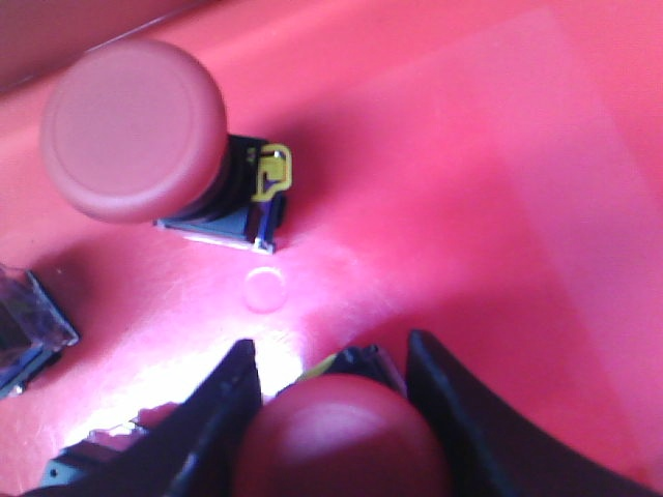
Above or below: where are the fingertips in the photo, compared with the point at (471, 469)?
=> above
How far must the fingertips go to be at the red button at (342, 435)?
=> 3.4 cm
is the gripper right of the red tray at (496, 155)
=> no
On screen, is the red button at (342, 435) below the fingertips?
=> yes
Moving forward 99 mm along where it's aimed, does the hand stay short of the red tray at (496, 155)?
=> no
